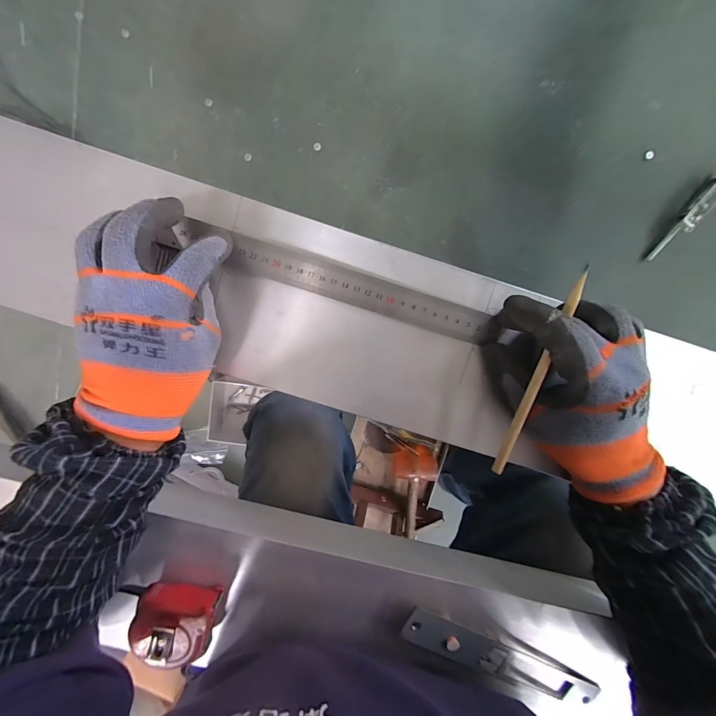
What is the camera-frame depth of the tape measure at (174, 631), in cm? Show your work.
Opposite edges: (123, 591), (224, 591)
Actual size across the line of sight ≈ 9.3 cm
Size in the image = 224 - 123 = 101 px
Focal length ≈ 320 px
Distance = focal length · actual size / size in the image = 320 · 9.3 / 101 = 29.5 cm
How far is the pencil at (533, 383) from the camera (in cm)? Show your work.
Opposite edges: (588, 267), (495, 474)
Actual size across the line of sight ≈ 17.1 cm
Size in the image = √((588 - 495)² + (474 - 267)²) = 227 px
Distance = focal length · actual size / size in the image = 320 · 17.1 / 227 = 24.1 cm
